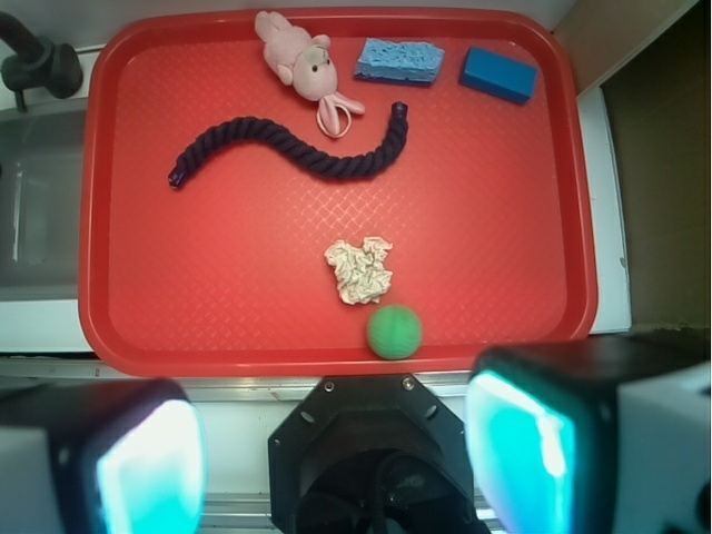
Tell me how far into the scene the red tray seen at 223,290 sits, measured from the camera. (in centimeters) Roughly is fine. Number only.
30
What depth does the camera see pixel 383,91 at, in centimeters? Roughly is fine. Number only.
32
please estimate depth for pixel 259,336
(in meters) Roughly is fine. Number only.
0.30
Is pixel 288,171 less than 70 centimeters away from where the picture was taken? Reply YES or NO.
YES
